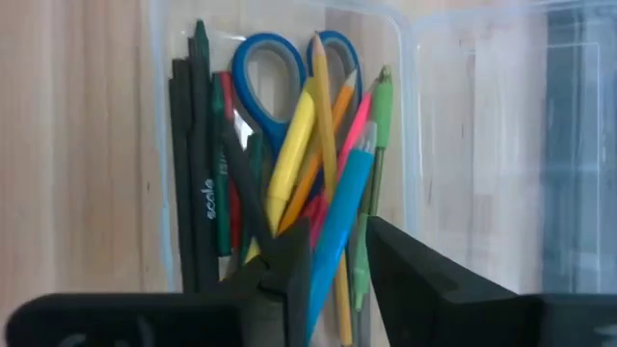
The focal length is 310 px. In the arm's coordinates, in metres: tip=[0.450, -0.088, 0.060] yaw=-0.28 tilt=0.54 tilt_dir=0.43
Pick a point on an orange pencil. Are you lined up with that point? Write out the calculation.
Orange pencil: at (303, 189)
Where the gripper would land: (285, 209)
Offset right in the image ≈ 0.010 m
Offset up in the image ≈ 0.010 m
Image right, in the arm's axes = (cos(yaw), sin(yaw)) = (cos(-0.28), sin(-0.28)) = (0.961, -0.276)
Image up, in the arm's axes = (-sin(yaw), cos(yaw)) = (0.276, 0.961)
Move = offset right × image right + offset up × image up = 0.010 × (0.961, -0.276) + 0.010 × (0.276, 0.961) = (0.012, 0.007) m
New position = tip + move = (0.450, -0.088) + (0.012, 0.007) = (0.462, -0.081) m
Distance to move = √(0.012² + 0.007²) = 0.014 m
Lined up (within 0.02 m)? 0.014 < 0.02, so yes
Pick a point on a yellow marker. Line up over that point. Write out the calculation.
Yellow marker: at (303, 120)
Where the gripper would land: (285, 209)
Offset right in the image ≈ 0.009 m
Offset up in the image ≈ 0.045 m
Image right, in the arm's axes = (cos(yaw), sin(yaw)) = (cos(-0.28), sin(-0.28)) = (0.961, -0.276)
Image up, in the arm's axes = (-sin(yaw), cos(yaw)) = (0.276, 0.961)
Move = offset right × image right + offset up × image up = 0.009 × (0.961, -0.276) + 0.045 × (0.276, 0.961) = (0.021, 0.041) m
New position = tip + move = (0.450, -0.088) + (0.021, 0.041) = (0.471, -0.047) m
Distance to move = √(0.021² + 0.041²) = 0.046 m
Lined up already (within 0.02 m)? 0.046 ≥ 0.02, so no
